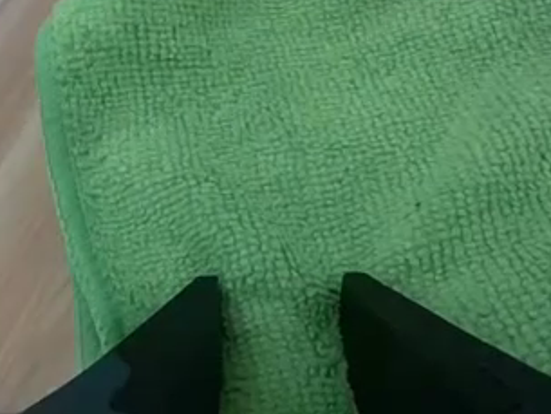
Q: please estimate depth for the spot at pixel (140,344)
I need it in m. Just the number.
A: 0.07
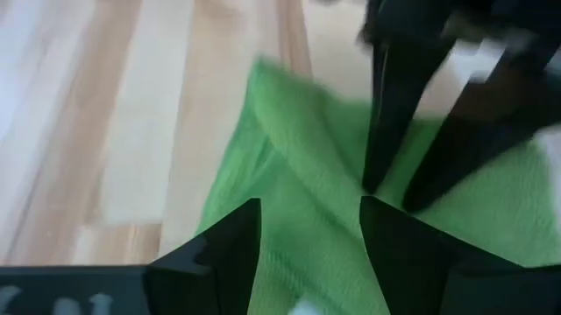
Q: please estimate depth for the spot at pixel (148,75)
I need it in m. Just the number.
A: 0.20
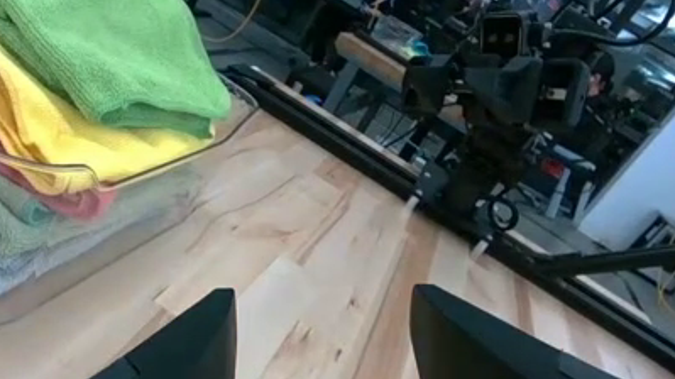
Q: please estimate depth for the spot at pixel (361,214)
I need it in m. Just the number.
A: 0.63
